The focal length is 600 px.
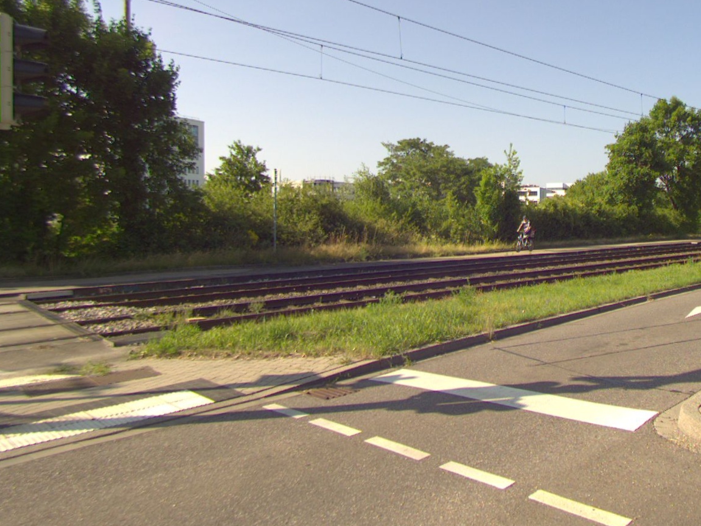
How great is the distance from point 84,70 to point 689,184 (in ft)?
154

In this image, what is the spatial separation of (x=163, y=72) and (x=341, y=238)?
10316mm

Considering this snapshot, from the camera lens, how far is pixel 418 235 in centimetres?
3135

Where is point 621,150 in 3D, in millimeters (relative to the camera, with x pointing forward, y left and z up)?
(43384, -20656, 8211)

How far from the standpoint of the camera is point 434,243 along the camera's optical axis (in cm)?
3014

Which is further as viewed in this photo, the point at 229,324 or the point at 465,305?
the point at 229,324

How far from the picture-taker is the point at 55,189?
21111 millimetres

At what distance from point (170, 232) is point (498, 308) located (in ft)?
57.2

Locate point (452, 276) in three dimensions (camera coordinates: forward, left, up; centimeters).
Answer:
(1837, -315, -40)

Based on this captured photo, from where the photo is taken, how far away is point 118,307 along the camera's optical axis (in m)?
13.3

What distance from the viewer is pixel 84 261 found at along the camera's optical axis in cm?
2200

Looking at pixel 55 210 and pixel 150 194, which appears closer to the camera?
pixel 55 210

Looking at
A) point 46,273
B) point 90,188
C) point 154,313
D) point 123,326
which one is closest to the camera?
point 123,326

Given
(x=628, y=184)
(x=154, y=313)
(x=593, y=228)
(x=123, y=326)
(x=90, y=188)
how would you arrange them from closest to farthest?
1. (x=123, y=326)
2. (x=154, y=313)
3. (x=90, y=188)
4. (x=593, y=228)
5. (x=628, y=184)

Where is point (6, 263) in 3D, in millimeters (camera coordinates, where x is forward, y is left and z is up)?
(20496, 10504, 56)

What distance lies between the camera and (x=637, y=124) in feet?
143

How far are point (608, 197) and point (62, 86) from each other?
37.5m

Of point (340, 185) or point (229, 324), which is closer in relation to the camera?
point (229, 324)

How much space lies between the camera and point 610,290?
11.6 metres

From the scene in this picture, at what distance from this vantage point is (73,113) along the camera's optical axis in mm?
19890

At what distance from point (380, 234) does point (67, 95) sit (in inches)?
554

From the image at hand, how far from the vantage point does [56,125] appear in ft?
67.0

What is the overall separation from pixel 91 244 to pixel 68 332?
49.1ft
